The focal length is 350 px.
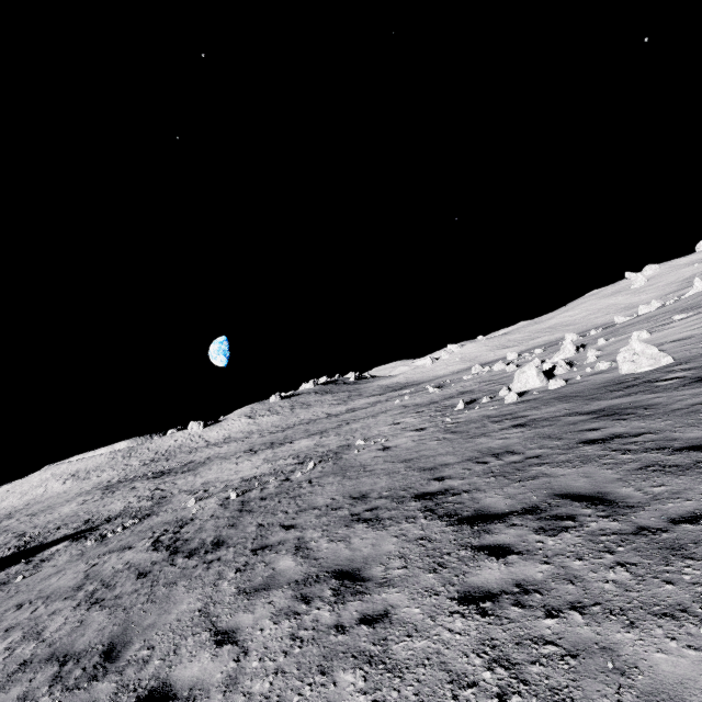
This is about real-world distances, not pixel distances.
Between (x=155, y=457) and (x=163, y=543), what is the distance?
209 ft

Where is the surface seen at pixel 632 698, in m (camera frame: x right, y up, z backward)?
(2.08, -2.56, -2.59)

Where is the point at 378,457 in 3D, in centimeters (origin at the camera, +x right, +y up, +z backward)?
(114, -437, -1433)

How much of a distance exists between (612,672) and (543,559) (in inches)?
68.1

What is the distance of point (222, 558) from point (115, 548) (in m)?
8.70

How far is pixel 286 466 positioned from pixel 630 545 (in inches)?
716

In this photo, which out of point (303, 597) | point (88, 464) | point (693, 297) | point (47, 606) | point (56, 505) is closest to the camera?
point (303, 597)

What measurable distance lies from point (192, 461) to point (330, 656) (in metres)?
51.1

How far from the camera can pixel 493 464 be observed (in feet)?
29.2

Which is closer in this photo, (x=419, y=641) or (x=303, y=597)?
(x=419, y=641)

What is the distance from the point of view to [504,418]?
14.0m

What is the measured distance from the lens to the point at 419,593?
4.63 metres

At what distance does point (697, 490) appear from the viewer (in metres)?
4.91

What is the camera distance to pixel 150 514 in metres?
20.3

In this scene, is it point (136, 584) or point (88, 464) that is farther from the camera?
point (88, 464)

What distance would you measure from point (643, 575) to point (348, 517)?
597 cm

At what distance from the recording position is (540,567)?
4375 millimetres

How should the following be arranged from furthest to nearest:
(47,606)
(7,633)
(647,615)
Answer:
(47,606) > (7,633) > (647,615)

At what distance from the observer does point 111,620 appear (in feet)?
23.2

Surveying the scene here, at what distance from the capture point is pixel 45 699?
199 inches

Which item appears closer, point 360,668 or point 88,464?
point 360,668

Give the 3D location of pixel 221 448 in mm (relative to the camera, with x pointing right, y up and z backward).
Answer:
(-20645, -15418, -55750)

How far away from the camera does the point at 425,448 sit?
43.9 feet
